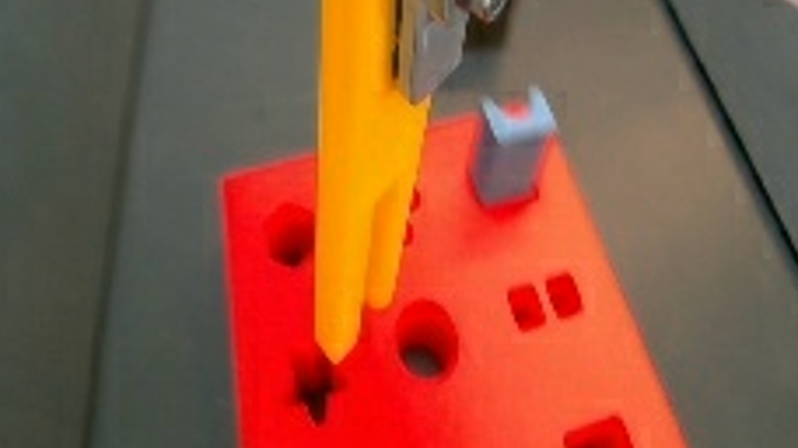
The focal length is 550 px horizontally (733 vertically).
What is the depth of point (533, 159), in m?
0.336
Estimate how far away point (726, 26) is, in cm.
47.5
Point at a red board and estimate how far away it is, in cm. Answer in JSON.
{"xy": [505, 425], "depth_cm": 29.3}
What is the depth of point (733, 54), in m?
0.464
